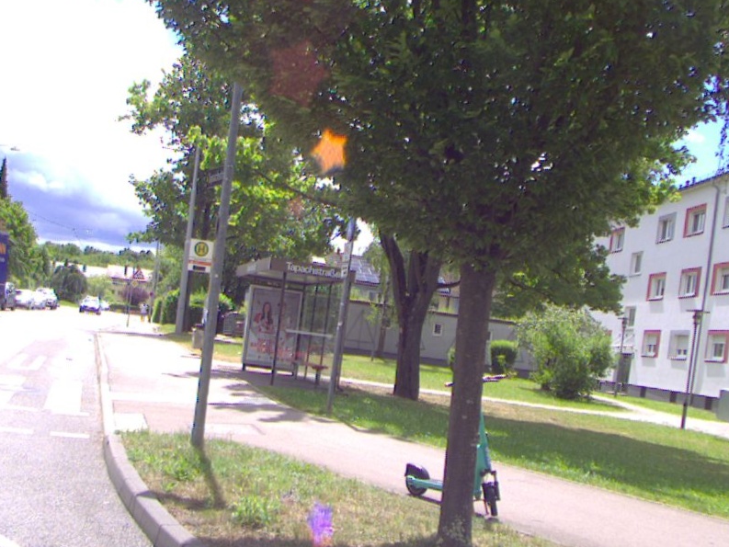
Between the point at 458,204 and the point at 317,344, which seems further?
the point at 317,344

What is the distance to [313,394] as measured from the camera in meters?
16.8

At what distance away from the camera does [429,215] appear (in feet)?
18.5

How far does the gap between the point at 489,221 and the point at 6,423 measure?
7276mm

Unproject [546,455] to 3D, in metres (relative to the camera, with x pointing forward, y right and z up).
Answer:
(12.99, 2.58, -2.50)

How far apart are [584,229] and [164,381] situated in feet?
40.8

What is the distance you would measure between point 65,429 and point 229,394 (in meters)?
5.11

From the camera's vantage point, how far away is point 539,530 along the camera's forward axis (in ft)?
25.4

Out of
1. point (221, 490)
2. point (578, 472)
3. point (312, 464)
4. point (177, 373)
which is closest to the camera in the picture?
point (221, 490)

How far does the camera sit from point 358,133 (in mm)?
5282

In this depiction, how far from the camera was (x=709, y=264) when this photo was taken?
41136 millimetres

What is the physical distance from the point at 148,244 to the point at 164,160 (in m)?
4.00

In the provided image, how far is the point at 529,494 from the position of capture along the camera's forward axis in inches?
370

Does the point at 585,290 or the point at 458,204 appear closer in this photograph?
the point at 458,204

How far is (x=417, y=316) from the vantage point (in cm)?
2234

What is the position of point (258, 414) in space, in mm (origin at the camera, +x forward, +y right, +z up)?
(13361, -1581, -2014)

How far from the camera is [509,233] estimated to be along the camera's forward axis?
217 inches

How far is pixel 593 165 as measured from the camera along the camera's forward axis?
16.8 feet

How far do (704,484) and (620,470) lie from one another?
1189 mm

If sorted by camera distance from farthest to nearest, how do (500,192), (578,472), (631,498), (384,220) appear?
(578,472), (631,498), (384,220), (500,192)

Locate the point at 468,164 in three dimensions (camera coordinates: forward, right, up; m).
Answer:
(6.18, 0.68, 0.69)

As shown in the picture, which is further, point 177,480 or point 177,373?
point 177,373

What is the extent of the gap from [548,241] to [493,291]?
49cm
